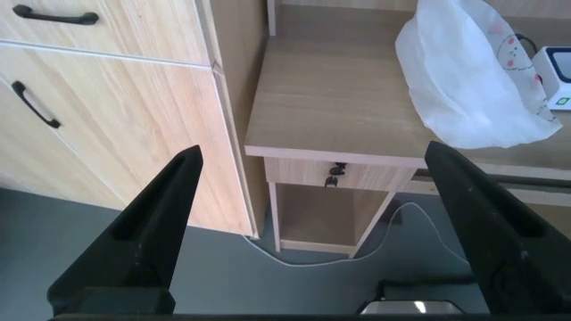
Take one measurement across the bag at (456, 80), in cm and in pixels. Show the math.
True size: about 23.4 cm
Opposite edges: (411, 101), (524, 50)
Size in the image = sqrt((524 - 411)^2 + (101 - 50)^2) = 124 px
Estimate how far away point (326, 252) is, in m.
1.096
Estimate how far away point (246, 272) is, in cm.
106.0
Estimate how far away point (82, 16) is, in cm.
39.9
